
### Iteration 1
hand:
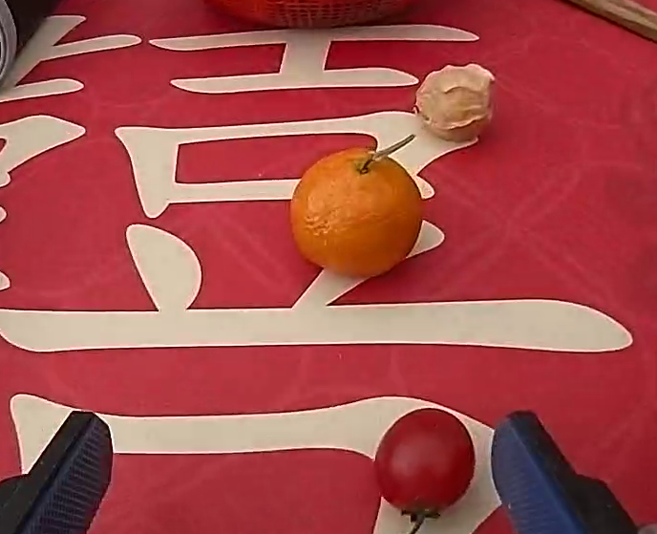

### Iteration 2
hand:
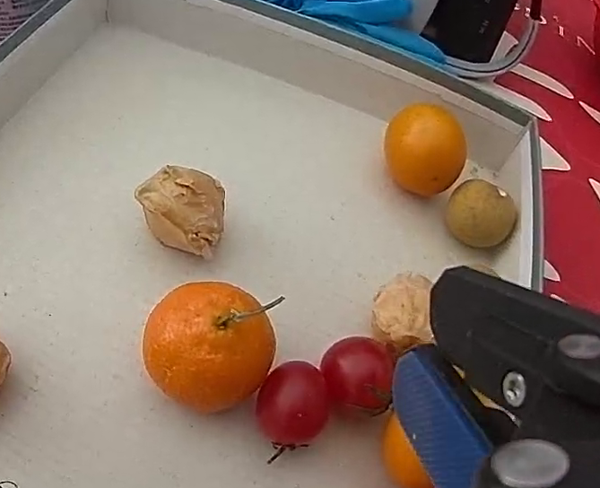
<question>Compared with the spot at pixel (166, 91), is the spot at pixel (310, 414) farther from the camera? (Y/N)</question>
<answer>N</answer>
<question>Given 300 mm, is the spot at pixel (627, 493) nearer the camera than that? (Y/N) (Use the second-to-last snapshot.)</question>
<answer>Y</answer>
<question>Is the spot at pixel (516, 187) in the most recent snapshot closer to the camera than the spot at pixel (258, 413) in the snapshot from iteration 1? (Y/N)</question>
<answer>N</answer>
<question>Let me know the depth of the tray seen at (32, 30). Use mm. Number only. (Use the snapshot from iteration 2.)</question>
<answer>186</answer>
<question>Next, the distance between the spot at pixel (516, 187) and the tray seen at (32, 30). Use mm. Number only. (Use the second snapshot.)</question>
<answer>204</answer>
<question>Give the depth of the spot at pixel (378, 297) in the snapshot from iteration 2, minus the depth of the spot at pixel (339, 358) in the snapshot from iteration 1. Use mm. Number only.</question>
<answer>25</answer>
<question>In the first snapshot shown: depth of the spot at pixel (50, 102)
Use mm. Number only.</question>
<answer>226</answer>
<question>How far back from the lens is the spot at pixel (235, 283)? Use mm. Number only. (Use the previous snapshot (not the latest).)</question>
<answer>164</answer>
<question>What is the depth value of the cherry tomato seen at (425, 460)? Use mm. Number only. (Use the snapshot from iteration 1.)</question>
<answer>114</answer>
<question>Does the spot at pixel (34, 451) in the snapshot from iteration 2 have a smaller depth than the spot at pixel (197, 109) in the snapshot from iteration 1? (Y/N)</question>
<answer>Y</answer>
